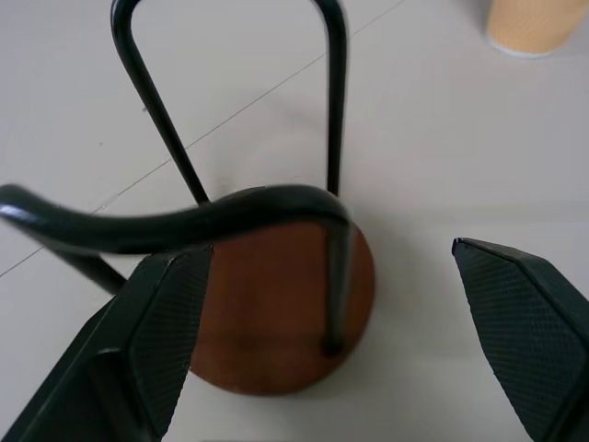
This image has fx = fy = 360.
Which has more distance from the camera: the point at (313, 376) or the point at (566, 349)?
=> The point at (313, 376)
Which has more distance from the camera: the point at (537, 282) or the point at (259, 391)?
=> The point at (259, 391)
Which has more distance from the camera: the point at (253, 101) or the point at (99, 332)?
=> The point at (253, 101)
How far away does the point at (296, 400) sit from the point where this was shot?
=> Around 155mm
